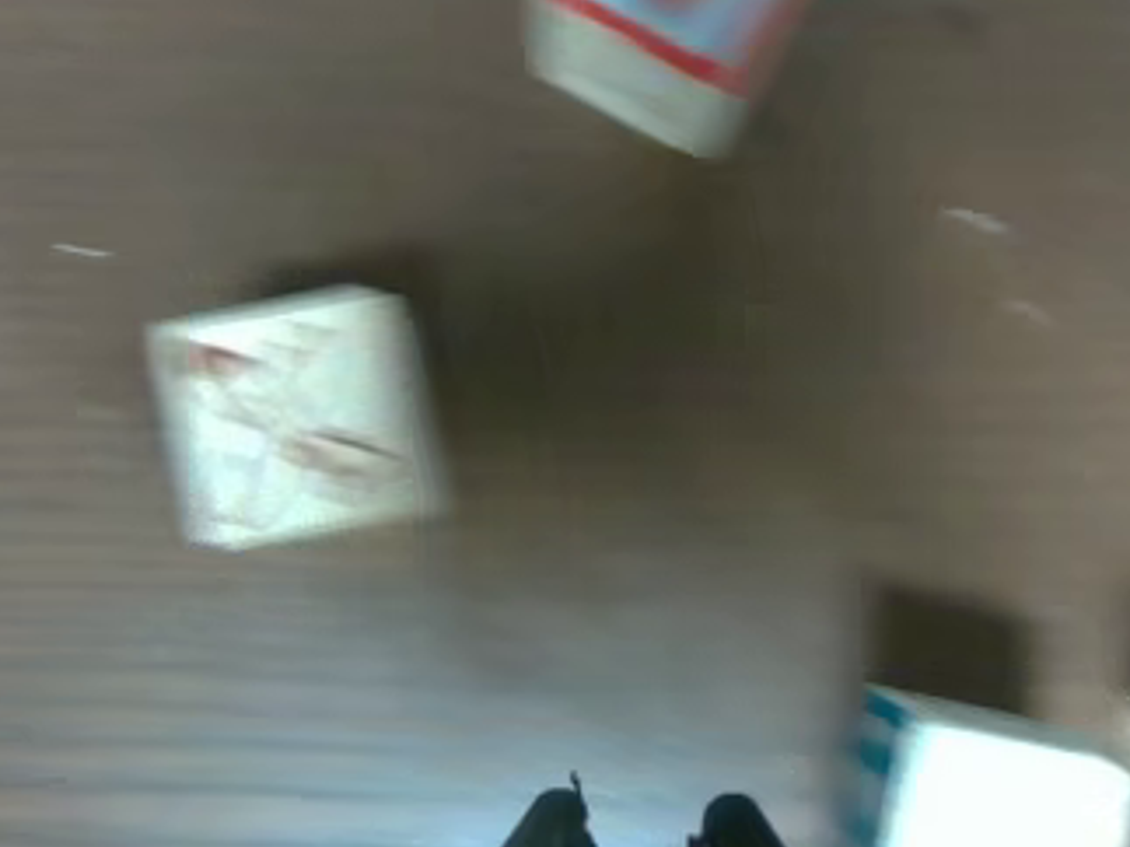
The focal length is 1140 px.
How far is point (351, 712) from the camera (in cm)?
18.0
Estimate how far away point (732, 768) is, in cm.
18.4
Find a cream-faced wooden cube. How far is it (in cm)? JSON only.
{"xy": [292, 379], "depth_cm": 15.2}
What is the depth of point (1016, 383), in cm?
19.1
